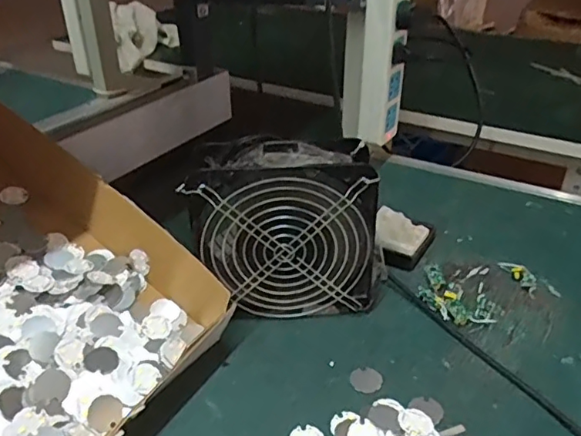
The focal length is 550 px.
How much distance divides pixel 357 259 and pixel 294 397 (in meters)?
0.12

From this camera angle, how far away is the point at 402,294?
511mm

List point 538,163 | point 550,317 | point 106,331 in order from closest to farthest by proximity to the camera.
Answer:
point 106,331 → point 550,317 → point 538,163

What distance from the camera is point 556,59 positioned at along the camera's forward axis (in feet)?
3.84

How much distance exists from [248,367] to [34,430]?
158mm

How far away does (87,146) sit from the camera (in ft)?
2.23

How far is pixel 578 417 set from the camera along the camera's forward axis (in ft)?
1.30

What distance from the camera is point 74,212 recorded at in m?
0.52

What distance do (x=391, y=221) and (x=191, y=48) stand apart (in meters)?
0.38

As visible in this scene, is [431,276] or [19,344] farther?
[431,276]

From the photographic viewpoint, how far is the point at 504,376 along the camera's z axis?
0.43m

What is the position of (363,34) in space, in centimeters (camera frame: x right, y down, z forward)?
(8.4, -21.3, 63.9)

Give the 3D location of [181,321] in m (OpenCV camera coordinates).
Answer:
(-0.093, 0.089, 0.472)

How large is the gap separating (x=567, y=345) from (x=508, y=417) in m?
0.10

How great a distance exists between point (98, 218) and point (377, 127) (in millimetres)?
359

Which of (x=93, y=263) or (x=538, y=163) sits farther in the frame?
(x=538, y=163)

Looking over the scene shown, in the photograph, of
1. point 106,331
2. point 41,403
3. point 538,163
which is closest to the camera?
point 41,403

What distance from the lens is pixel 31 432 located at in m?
0.36

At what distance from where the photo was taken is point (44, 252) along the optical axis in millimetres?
487

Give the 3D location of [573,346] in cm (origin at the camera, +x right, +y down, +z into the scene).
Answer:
(23.5, 10.7, 45.8)

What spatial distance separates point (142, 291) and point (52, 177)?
0.14 meters

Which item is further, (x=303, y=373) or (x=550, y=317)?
(x=550, y=317)

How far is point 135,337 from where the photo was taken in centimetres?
44.4
